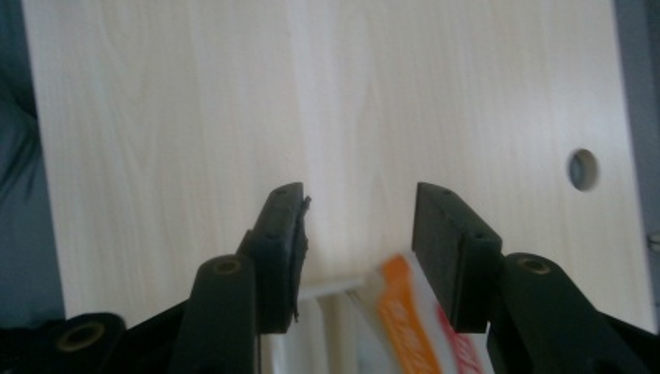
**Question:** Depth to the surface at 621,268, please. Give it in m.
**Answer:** ~0.413m.

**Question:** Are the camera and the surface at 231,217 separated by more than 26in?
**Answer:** No.

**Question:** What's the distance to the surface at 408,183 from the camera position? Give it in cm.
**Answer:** ~32.4cm.

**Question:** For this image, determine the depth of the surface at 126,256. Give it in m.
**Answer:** ~0.255m.

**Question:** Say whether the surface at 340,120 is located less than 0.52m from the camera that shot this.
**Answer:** Yes.

